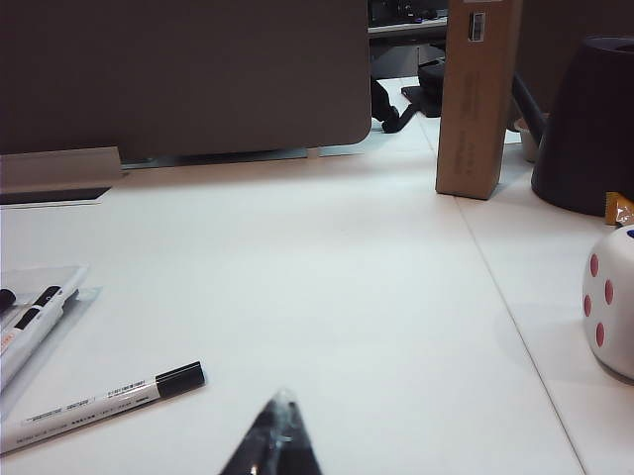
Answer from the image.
| the white marker at pixel (x=98, y=401) left-right relation to gripper | left |
| the white marker at pixel (x=98, y=401) depth along approach from fingertips | 14.0 cm |
